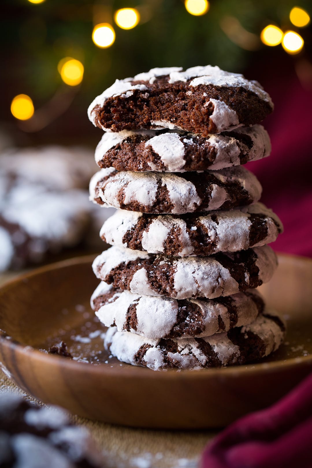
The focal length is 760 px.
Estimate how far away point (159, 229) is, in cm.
26.4
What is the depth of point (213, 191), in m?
0.261
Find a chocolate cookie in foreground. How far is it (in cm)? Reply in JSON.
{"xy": [180, 101], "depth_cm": 26.1}
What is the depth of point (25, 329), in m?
0.316
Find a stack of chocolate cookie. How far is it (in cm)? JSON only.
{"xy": [184, 220], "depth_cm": 26.7}
